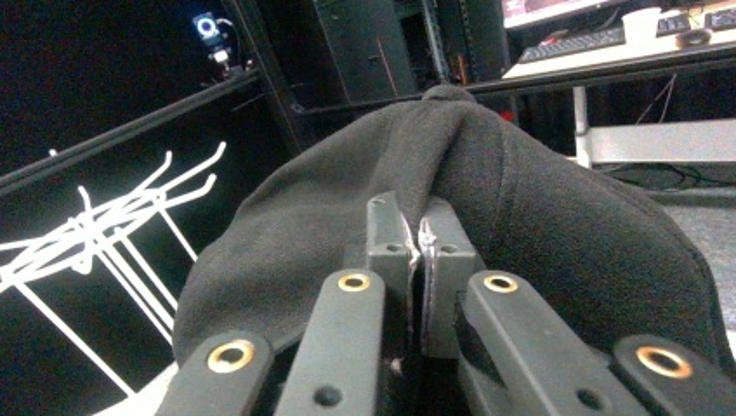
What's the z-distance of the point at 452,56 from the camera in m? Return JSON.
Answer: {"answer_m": 1.99}
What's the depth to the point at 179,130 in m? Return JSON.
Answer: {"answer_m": 1.28}
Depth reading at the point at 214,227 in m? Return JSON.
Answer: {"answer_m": 1.39}
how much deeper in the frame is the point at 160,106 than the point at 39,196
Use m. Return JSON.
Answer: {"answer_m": 0.24}
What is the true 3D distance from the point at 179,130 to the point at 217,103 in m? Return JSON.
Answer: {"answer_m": 0.18}
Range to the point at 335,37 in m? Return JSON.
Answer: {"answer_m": 1.48}
